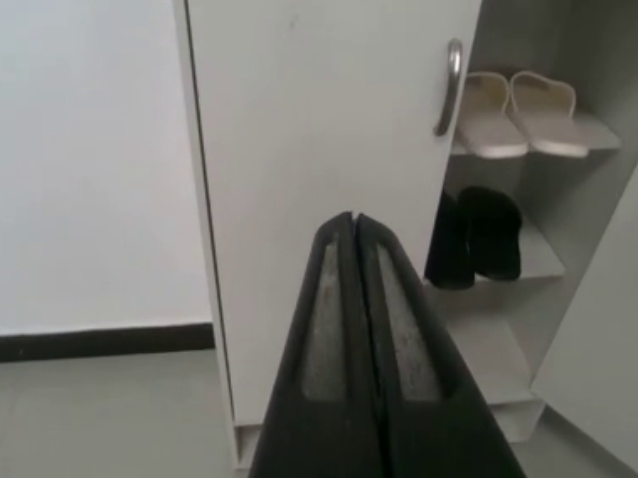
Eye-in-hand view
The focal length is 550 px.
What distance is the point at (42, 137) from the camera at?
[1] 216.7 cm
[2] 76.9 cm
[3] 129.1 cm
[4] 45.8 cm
2
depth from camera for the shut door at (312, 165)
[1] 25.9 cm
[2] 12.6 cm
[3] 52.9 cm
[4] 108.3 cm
3
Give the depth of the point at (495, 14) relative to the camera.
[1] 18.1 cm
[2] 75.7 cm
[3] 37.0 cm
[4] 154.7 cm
2
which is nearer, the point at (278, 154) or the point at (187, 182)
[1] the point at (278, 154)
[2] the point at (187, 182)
1
